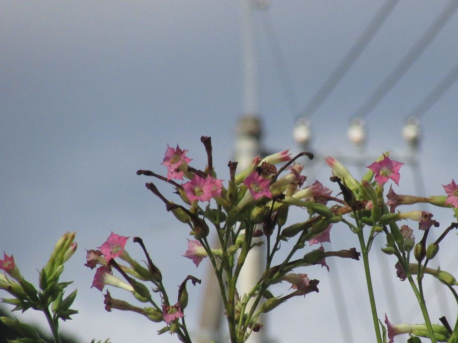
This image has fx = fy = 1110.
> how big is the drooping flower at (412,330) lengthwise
approximately 51 millimetres
